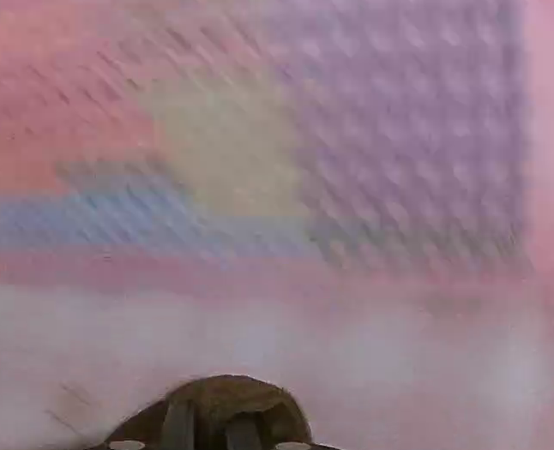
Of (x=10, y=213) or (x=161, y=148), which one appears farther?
(x=10, y=213)

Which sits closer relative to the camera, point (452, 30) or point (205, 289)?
point (452, 30)

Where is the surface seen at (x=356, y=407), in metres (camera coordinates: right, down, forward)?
(0.030, 0.067, 0.231)

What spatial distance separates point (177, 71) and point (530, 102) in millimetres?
126

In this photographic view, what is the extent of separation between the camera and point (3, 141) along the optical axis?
27.7cm

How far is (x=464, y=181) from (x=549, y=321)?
0.07 metres

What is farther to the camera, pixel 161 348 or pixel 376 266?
pixel 161 348

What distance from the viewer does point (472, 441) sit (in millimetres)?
210

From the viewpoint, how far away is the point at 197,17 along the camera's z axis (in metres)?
0.22

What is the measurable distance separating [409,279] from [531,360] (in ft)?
0.18

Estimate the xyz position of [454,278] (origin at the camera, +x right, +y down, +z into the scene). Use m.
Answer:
(0.067, 0.019, 0.234)

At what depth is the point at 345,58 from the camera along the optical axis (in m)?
0.21

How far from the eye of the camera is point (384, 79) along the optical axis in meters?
0.21

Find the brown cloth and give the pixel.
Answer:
(230, 394)

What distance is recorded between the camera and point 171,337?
273 millimetres

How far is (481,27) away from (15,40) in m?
0.18

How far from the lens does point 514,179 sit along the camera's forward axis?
0.21 m

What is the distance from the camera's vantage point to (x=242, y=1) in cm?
21.3
